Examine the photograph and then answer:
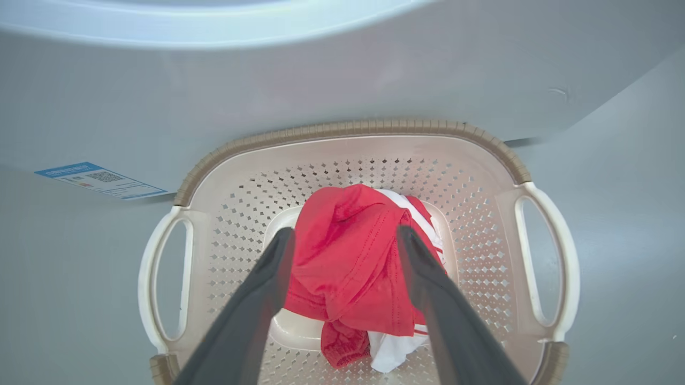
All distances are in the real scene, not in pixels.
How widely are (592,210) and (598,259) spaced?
7.0 centimetres

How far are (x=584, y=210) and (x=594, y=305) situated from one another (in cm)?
13.1

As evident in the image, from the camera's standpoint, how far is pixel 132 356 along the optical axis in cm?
26.1

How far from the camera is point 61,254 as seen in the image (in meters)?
0.272

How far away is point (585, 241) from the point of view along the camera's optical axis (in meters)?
0.356

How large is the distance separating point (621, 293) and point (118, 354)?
631mm

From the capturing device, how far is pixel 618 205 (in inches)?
14.79

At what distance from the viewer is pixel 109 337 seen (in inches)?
10.31

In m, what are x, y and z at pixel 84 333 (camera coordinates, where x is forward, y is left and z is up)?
(0.258, 0.272, -0.134)

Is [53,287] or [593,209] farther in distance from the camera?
[593,209]

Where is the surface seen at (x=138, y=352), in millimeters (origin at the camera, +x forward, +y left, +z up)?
(263, 215, -154)

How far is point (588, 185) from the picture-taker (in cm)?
37.6

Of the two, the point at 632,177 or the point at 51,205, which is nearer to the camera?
the point at 51,205

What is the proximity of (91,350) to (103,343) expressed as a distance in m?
0.013

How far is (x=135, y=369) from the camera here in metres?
0.258

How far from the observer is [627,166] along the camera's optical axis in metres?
0.392
